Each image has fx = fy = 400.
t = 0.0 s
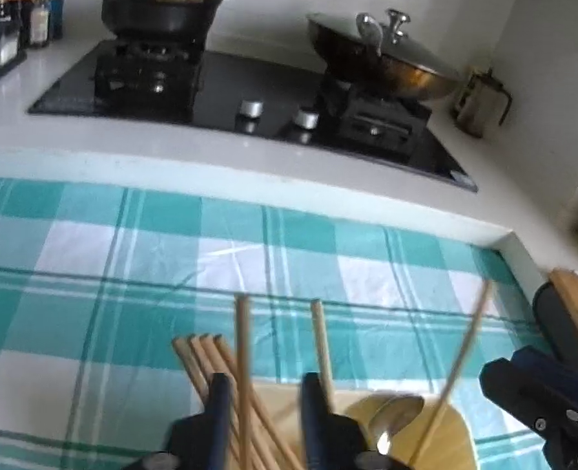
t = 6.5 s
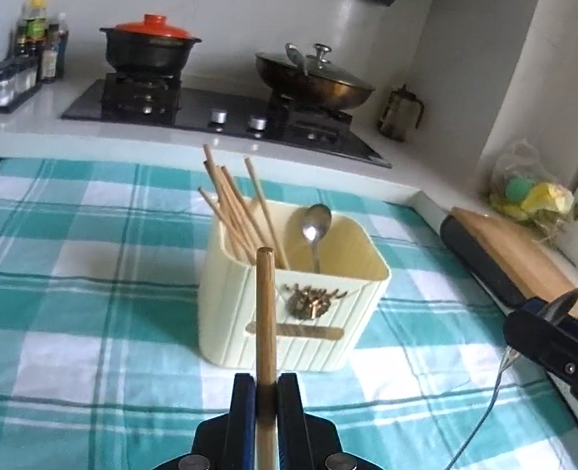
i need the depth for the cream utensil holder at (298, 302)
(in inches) 13.6
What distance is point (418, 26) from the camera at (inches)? 49.0
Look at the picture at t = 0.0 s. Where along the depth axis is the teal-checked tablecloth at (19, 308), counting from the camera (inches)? 12.3
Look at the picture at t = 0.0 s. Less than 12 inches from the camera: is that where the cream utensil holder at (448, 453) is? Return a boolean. True
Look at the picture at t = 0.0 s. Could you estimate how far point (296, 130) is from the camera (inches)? 24.4
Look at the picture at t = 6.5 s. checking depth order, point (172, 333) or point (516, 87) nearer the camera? point (172, 333)
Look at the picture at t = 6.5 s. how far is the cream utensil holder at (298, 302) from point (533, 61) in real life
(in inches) 39.5
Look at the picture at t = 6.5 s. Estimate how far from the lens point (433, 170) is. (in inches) 43.4
